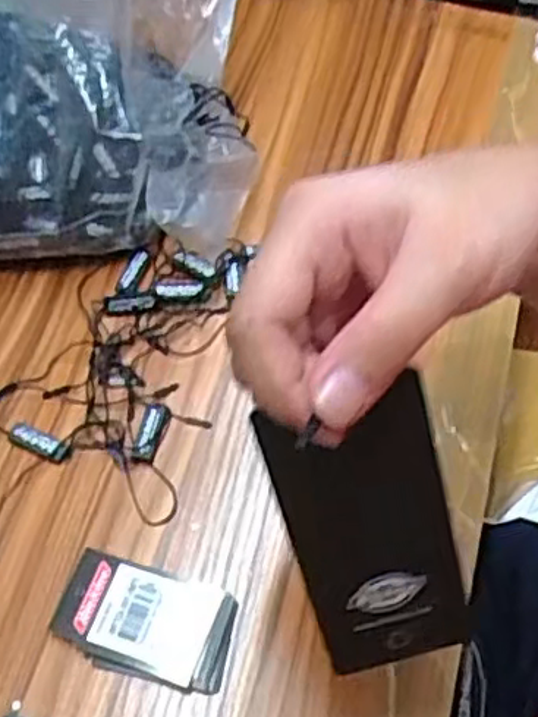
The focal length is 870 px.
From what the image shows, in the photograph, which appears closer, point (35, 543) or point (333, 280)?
point (333, 280)

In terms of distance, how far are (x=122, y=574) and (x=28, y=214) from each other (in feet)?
0.58

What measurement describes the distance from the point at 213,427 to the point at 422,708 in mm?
153

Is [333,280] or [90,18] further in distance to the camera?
[90,18]

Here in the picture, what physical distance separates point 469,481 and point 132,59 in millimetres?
272

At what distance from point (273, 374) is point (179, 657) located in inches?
6.54

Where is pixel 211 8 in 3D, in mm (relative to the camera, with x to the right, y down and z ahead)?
(-30, -182, 472)

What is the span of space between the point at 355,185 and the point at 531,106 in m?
0.32

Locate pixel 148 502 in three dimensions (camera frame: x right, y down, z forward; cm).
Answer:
(-5.3, 6.4, 38.0)

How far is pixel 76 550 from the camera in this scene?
0.36 metres

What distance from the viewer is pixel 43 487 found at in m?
0.38

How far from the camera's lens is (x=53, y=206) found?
0.42m

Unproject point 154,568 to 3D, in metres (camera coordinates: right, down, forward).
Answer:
(-0.048, 0.088, 0.358)

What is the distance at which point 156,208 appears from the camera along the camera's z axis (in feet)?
1.37

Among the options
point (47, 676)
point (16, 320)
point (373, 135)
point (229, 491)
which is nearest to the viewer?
point (47, 676)

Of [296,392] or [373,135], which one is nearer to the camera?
[296,392]

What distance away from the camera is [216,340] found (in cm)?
42.3

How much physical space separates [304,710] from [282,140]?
327 millimetres

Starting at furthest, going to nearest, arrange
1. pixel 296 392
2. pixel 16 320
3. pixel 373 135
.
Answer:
pixel 373 135 → pixel 16 320 → pixel 296 392

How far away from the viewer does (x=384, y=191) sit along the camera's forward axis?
0.794 feet

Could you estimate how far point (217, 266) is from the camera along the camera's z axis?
0.45 metres

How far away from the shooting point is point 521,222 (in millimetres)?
246

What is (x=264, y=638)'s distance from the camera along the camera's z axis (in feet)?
1.14
